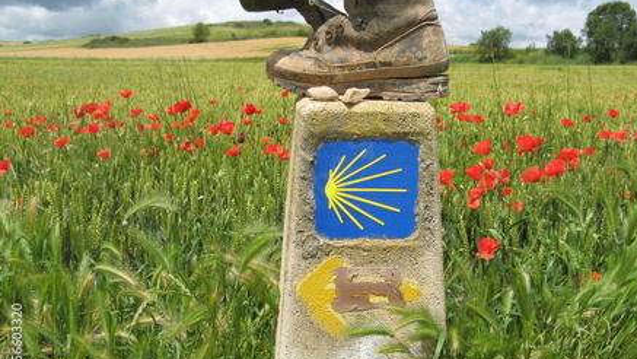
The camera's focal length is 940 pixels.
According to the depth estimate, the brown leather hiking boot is 1.5 meters from the camera.
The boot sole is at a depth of 1.5 meters.
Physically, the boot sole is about 0.3 meters in length.
